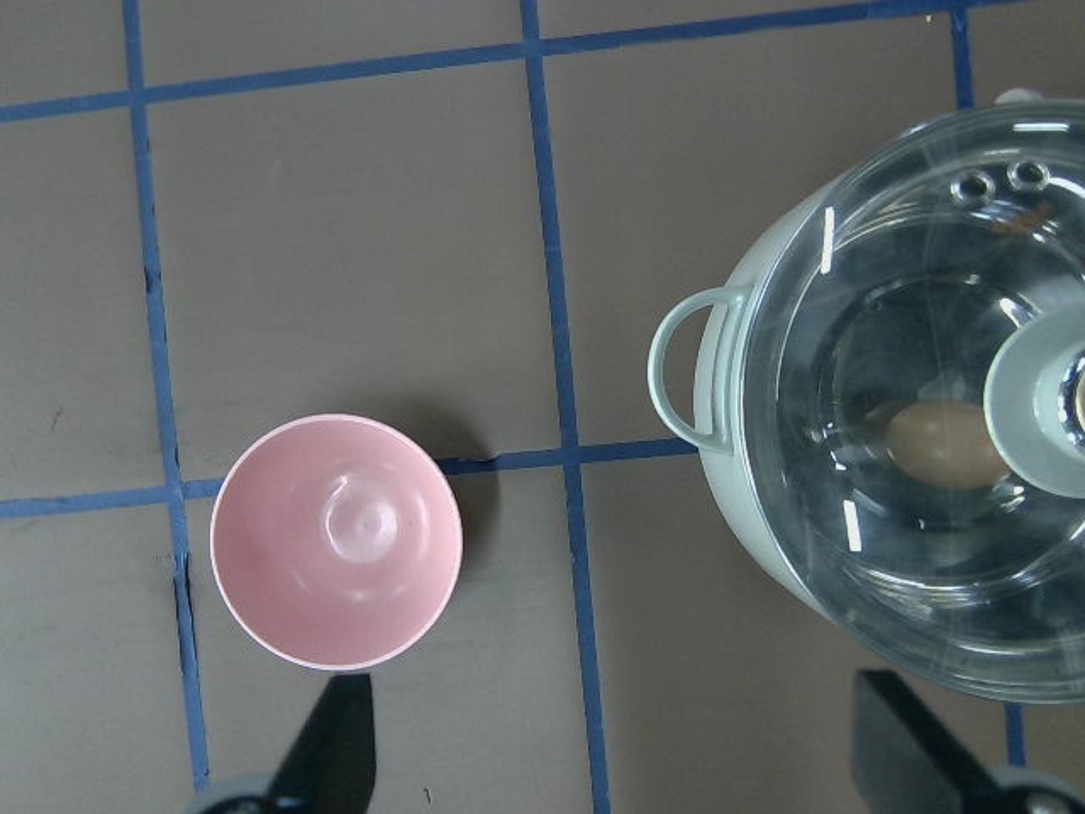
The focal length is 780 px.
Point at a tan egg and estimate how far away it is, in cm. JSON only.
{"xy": [940, 445], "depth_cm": 37.2}
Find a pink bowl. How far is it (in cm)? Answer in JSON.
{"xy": [336, 533], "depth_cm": 45.9}
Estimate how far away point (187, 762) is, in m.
0.477
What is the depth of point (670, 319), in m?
0.340
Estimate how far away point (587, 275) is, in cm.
45.8
